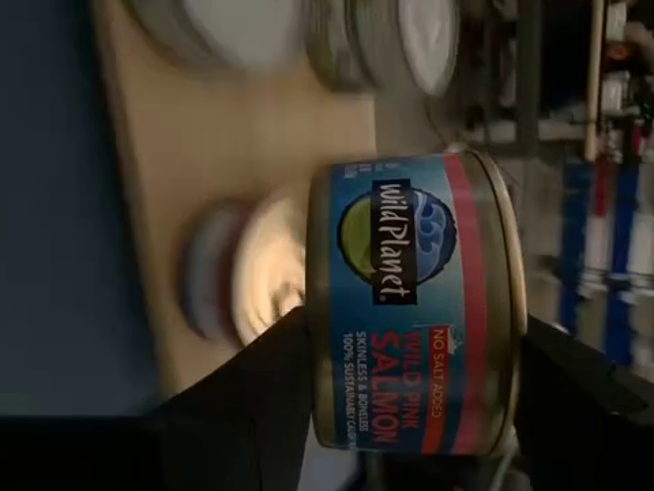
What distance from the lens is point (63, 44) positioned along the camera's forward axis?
203mm

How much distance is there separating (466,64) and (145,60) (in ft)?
9.19

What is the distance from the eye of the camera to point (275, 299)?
7.90 inches

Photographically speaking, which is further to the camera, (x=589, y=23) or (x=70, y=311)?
(x=589, y=23)

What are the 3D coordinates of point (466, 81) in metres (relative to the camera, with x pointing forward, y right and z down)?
(2.664, 0.862, -1.011)

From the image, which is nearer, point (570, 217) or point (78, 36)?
point (78, 36)

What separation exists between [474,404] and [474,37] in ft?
9.44

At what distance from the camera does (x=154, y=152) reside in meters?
0.19

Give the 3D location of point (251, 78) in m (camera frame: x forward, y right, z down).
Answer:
(0.232, -0.039, -0.086)

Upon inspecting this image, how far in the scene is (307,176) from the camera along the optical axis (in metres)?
0.28

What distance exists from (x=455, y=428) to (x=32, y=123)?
0.21 metres

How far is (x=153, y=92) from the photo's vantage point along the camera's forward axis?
191 millimetres

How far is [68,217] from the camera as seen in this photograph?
211 mm

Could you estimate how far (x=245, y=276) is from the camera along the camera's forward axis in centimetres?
18.4

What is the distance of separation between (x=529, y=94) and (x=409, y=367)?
2576 mm

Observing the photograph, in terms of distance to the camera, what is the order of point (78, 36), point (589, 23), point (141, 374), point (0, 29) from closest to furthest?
1. point (0, 29)
2. point (78, 36)
3. point (141, 374)
4. point (589, 23)

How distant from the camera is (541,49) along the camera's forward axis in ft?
7.24

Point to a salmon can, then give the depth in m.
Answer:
(413, 303), 0.088 m
